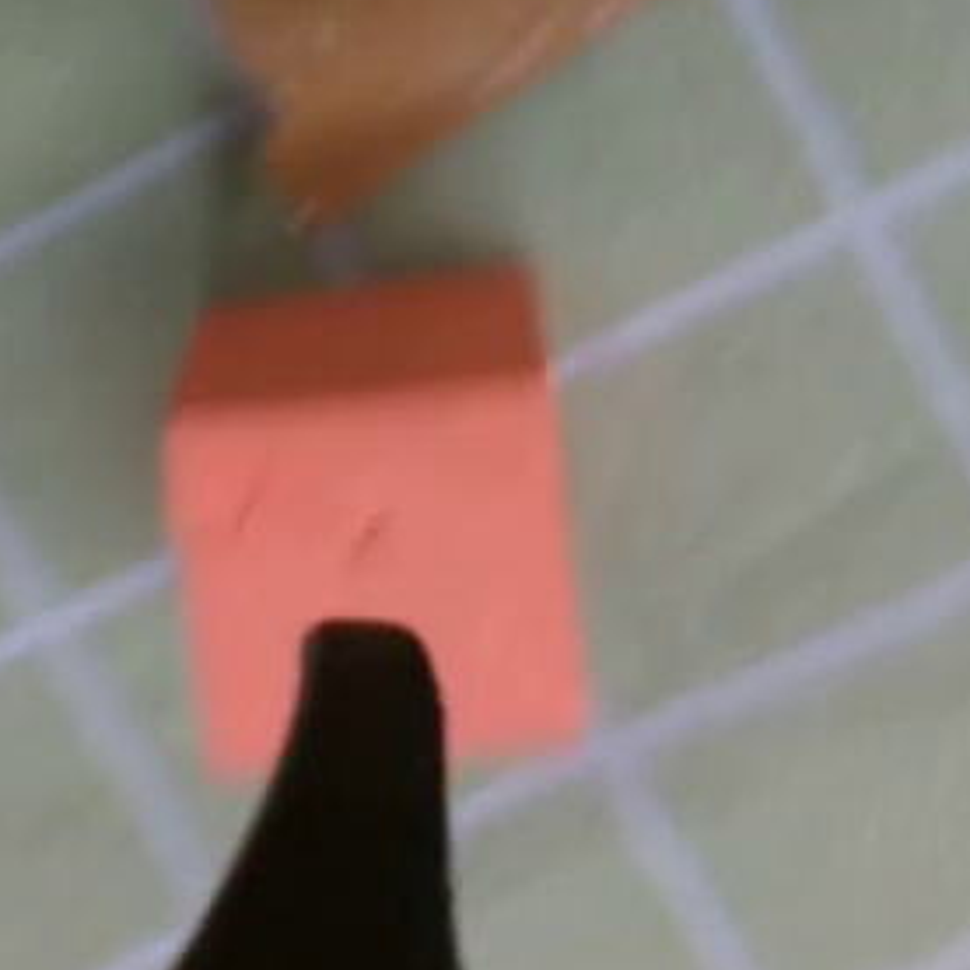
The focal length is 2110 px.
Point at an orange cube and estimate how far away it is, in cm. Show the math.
Pixel: (362, 442)
Edge pixels: (175, 548), (565, 505)
Size in the image = √((565 − 175)² + (548 − 505)²) = 392 px
Physical size ≈ 3.5 cm
Depth = focal length × physical size ÷ size in the image = 2110 × 3.5 ÷ 392 = 18.8 cm
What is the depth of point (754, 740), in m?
0.228
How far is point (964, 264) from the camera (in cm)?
21.4
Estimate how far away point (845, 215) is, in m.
0.213
